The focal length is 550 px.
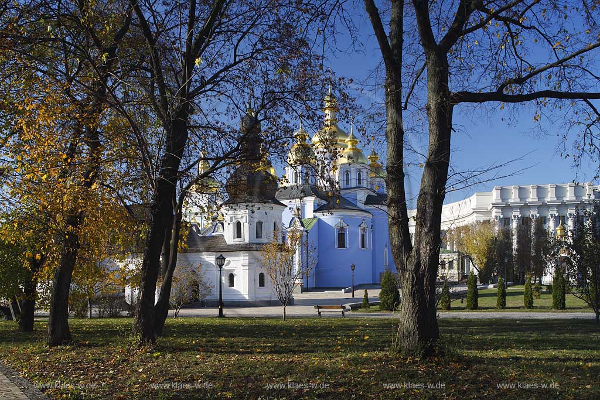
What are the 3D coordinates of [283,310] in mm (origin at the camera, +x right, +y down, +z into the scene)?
(-614, 4217, 20922)

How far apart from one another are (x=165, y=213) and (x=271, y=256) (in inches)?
565

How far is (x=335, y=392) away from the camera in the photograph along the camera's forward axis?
6133 millimetres

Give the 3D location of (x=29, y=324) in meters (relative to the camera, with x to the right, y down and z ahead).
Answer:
(-7.98, 3.67, 16.22)

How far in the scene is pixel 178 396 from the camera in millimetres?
6188

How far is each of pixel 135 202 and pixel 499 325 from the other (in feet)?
36.7

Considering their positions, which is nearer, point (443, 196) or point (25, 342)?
point (443, 196)

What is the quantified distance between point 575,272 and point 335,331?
29.0ft

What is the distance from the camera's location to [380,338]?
471 inches

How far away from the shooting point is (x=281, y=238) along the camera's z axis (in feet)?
106

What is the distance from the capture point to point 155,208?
33.5 feet

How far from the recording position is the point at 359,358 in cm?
834

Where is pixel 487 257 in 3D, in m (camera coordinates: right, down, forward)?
(18.20, 5.58, 53.41)

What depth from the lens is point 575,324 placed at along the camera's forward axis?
1689 centimetres

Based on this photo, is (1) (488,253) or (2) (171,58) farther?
(1) (488,253)

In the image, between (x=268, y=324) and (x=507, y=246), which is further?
(x=507, y=246)

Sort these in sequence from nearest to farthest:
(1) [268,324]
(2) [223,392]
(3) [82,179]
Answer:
(2) [223,392] < (3) [82,179] < (1) [268,324]

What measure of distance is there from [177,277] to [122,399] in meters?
20.3

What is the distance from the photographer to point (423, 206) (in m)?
7.95

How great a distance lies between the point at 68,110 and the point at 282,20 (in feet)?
14.7

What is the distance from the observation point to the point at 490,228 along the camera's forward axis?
6066 centimetres

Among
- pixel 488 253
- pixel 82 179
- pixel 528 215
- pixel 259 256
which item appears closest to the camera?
pixel 82 179

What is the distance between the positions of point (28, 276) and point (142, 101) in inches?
294
